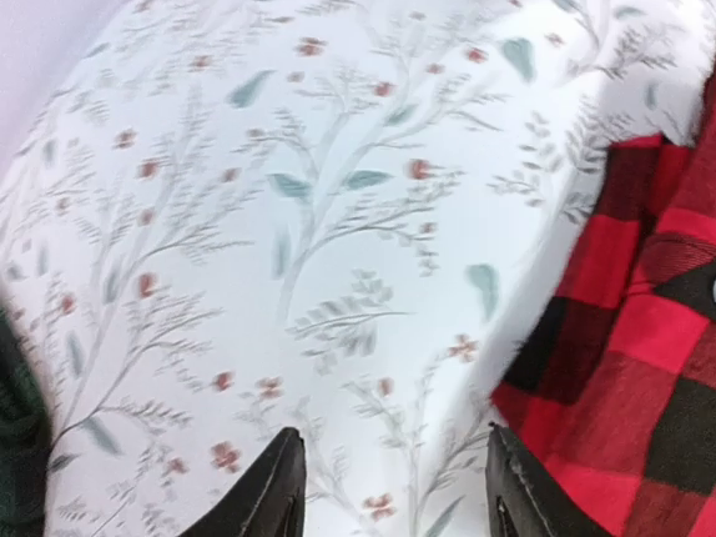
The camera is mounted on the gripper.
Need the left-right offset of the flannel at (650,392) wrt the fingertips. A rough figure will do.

8 centimetres to the right or so.

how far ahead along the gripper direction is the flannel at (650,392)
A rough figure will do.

Roughly 2 centimetres.

